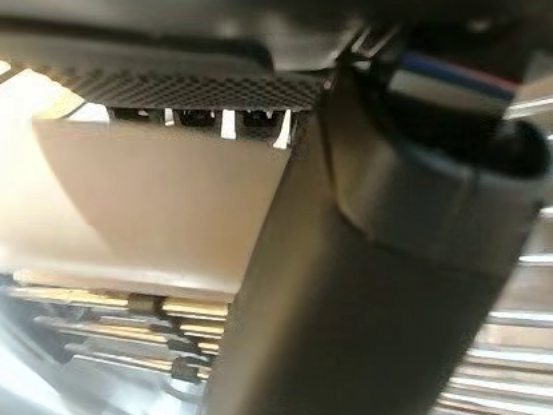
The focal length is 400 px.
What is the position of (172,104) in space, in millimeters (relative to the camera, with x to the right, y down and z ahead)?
(-24, -23, 91)

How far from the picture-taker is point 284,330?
6.6 cm

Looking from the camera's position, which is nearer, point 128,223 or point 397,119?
point 397,119

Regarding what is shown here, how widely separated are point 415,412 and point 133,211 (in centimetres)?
7.6

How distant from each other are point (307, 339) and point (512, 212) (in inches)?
1.37

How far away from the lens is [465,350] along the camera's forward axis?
0.220 ft

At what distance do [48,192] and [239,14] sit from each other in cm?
7.9

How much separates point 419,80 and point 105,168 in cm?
7.8

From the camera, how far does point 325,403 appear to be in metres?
0.07

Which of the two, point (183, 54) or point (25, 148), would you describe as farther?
point (25, 148)

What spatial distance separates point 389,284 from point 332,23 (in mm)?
37

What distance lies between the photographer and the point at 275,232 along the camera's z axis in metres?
0.07

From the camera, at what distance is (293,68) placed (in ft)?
0.22

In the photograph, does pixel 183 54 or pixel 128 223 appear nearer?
pixel 183 54

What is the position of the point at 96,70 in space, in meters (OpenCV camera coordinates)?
(-0.031, -0.023, 0.067)

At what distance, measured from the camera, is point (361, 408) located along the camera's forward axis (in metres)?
0.07

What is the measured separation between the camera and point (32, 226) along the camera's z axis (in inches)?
4.15

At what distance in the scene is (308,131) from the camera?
6.4 cm

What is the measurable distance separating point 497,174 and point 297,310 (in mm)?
34

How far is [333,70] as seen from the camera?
63mm

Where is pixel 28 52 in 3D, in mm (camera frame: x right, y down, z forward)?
(-39, -24, 60)
